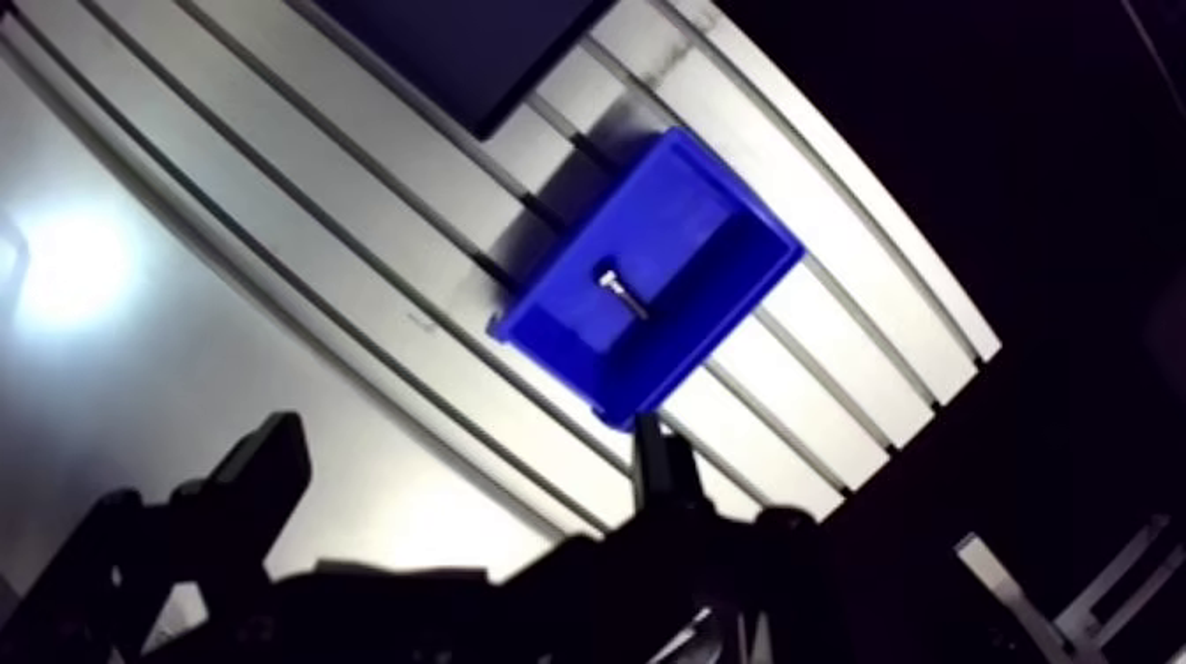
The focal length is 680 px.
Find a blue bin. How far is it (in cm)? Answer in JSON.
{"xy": [698, 248], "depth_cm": 43.4}
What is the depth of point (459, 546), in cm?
50.6
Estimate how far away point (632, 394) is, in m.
0.416
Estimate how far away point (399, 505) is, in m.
0.492
